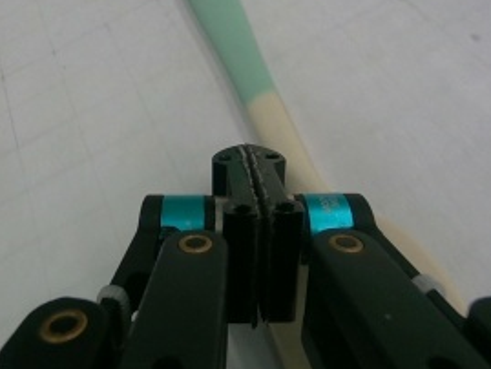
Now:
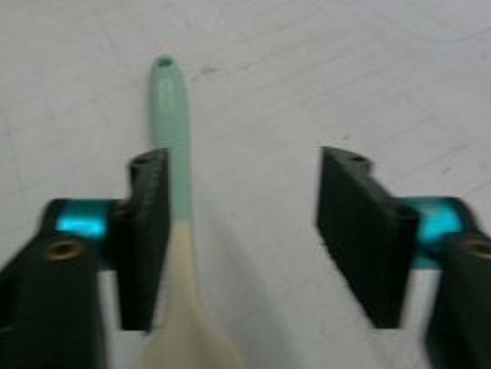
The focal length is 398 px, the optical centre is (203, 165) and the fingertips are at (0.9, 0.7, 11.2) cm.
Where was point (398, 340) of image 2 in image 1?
out of view
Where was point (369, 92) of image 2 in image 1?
out of view
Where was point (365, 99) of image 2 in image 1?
out of view
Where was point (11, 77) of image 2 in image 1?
[7, 9]
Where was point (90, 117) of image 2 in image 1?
[101, 47]
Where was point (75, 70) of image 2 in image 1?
out of view
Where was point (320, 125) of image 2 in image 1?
[430, 23]
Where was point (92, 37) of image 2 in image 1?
out of view
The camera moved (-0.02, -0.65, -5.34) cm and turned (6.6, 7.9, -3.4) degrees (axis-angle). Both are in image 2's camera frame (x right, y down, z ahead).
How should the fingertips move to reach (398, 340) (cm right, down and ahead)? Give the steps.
In image 1: out of view, so can't triangulate
Depth by eye ≈ 13.3 cm
Right of the camera = (x - centre x) × depth / focal length = (398 - 203) × 13.3 / 398 = 6.5 cm
Down from the camera = (y - centre y) × depth / focal length = (340 - 165) × 13.3 / 398 = 5.8 cm
From the fingertips = (right, down, depth) - fingertips = (6.5, 5.8, 13.3) - (0.9, 0.7, 11.2) = (5.6, 5.1, 2.1) cm
Is that point where the fingertips would close? no
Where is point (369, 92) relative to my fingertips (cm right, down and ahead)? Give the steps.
In image 1: out of view, so can't triangulate
Depth by eye ≈ 19.9 cm
Right of the camera = (x - centre x) × depth / focal length = (369 - 203) × 19.9 / 398 = 8.3 cm
Down from the camera = (y - centre y) × depth / focal length = (92 - 165) × 19.9 / 398 = -3.6 cm
From the fingertips = (right, down, depth) - fingertips = (8.3, -3.6, 19.9) - (0.9, 0.7, 11.2) = (7.4, -4.3, 8.7) cm
Is that point where the fingertips would close? no
